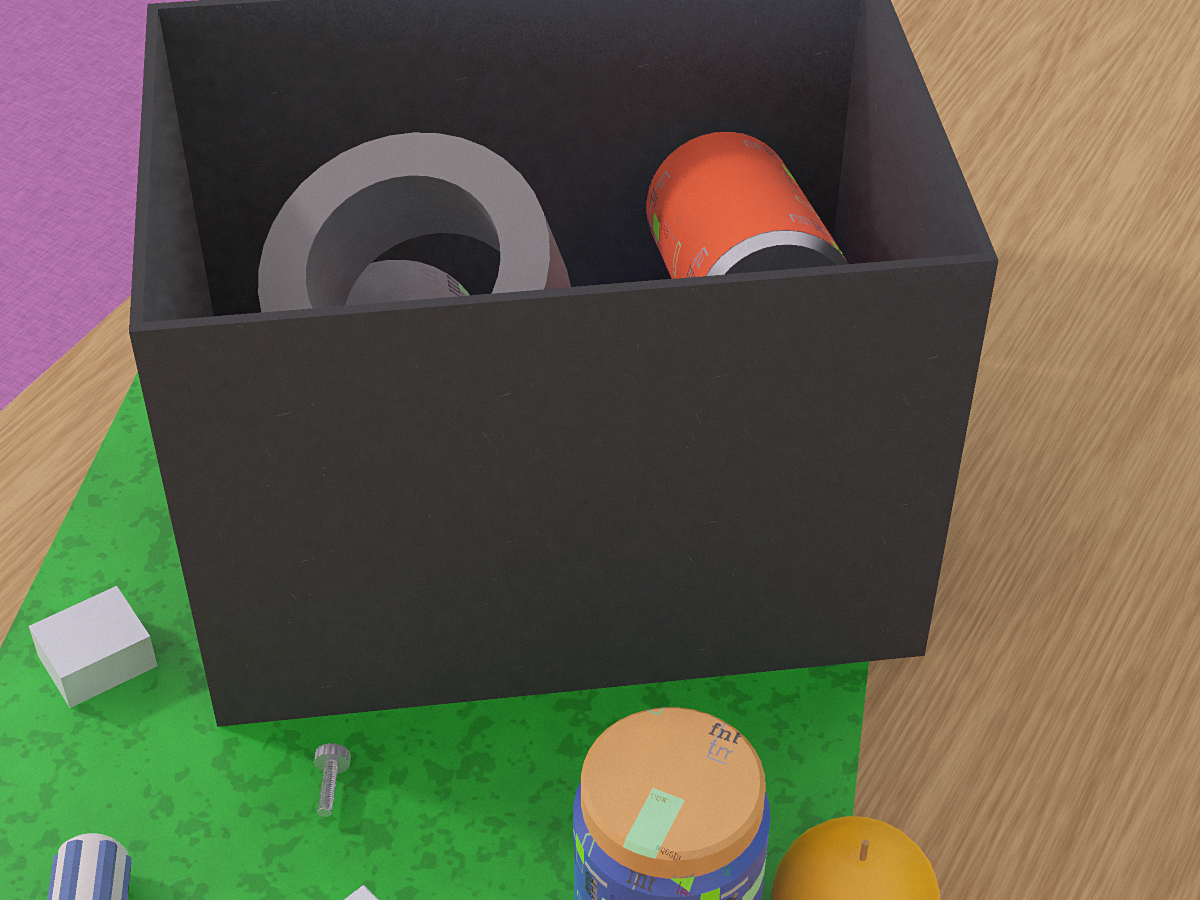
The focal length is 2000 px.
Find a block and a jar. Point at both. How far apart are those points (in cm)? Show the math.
Block: at (93, 646), depth ≈ 83.2 cm
Jar: at (671, 811), depth ≈ 67.3 cm
Difference in the image plane ≈ 23.8 cm
Depth difference = 83.2 - 67.3 = 15.9 cm
Straight-line distance = √(difference in the image plane² + depth difference²) = √(23.8² + 15.9²) = 28.6 cm
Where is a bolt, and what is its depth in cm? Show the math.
Location: (330, 767)
Edge pixels: (321, 815), (335, 743)
Apparent size = √((335 - 321)² + (815 - 743)²) = 73 px
Actual size ≈ 3.0 cm
Distance from the camera = focal length × actual size / apparent size = 2000 × 3.0 / 73 = 82.2 cm
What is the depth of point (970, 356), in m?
0.730
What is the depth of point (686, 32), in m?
0.848
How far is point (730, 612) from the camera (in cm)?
81.7
